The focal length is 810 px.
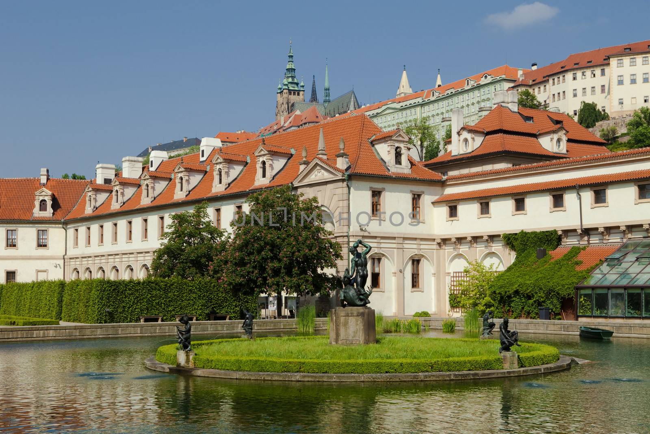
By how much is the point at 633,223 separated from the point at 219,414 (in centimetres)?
3429

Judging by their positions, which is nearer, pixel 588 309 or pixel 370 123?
pixel 588 309

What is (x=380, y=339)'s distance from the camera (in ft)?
99.5

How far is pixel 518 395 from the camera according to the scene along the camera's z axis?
63.5 ft

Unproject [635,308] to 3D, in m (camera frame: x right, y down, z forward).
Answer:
(15.78, 4.63, 41.09)

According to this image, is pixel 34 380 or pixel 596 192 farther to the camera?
pixel 596 192

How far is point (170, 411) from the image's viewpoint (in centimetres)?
1747

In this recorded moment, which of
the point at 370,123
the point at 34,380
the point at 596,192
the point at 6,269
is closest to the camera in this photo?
the point at 34,380

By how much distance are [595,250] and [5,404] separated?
35.9 meters

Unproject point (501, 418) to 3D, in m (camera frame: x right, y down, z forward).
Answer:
(3.62, 4.12, 16.56)

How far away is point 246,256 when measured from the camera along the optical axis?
4700 cm

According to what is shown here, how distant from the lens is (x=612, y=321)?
136 feet

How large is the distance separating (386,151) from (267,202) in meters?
10.2

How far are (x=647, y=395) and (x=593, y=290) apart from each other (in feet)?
80.3

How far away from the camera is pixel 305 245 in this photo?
1841 inches

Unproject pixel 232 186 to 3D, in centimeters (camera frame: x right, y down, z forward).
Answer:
(-708, -236, 6184)

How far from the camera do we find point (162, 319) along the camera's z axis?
4628 cm

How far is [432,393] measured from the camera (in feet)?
65.4

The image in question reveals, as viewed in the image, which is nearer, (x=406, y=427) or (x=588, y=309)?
(x=406, y=427)

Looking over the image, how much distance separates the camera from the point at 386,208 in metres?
53.3

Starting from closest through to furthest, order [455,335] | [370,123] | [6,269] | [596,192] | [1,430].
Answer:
1. [1,430]
2. [455,335]
3. [596,192]
4. [370,123]
5. [6,269]

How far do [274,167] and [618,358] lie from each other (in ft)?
116

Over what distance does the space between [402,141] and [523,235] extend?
1032cm
